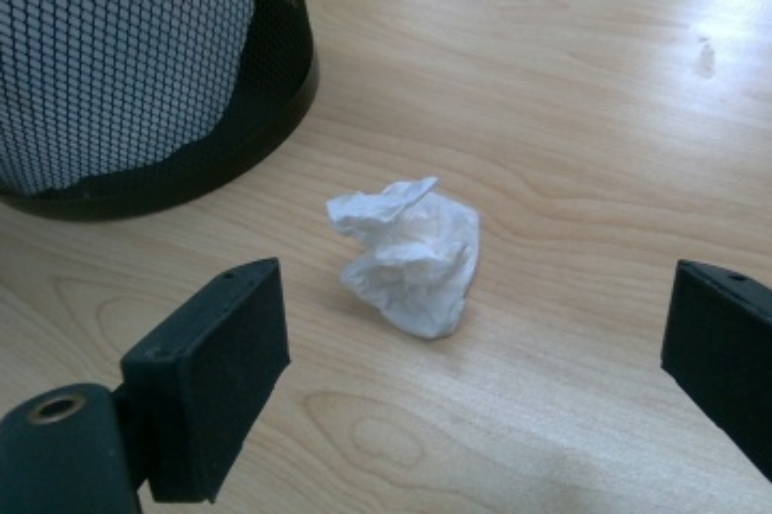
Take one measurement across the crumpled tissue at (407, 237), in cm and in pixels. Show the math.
True size ≈ 5.6 cm
Edges: (396, 182), (429, 337)
Apparent size = sqrt((429 - 396)^2 + (337 - 182)^2) = 158 px
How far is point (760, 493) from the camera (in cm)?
13.4
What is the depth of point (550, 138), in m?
0.224
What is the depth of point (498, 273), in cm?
18.3
